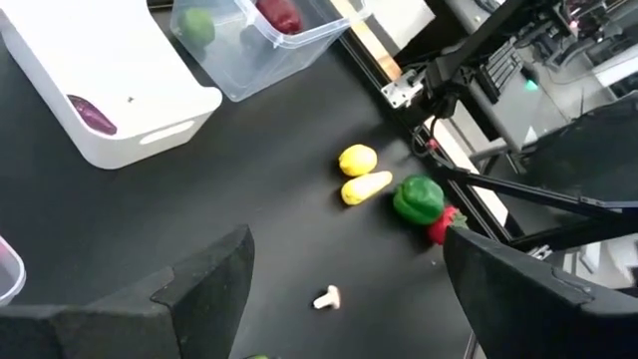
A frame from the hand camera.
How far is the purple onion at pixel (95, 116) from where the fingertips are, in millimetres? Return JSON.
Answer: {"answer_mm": 343}
